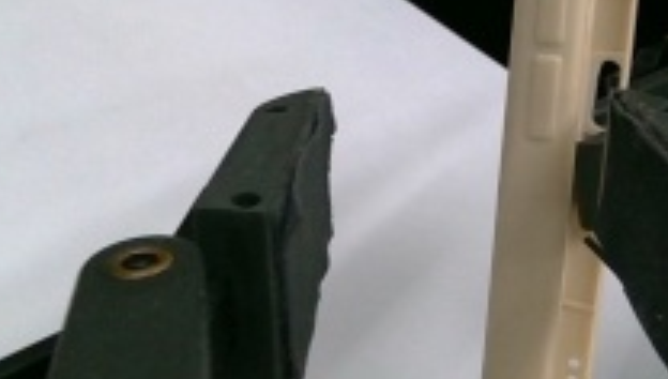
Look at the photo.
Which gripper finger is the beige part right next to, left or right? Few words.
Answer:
The right finger
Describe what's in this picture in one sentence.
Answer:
Two dark gripper fingers reach in from the left and right over a white surface, with the right one against an upright beige plastic part.
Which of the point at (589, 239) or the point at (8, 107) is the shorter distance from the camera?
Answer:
point at (589, 239)
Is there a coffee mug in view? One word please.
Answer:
No
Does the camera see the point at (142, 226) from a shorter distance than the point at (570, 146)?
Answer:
no
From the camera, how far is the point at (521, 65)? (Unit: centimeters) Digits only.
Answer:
10.4
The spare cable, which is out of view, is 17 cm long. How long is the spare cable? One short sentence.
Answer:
The spare cable is 17 cm long.
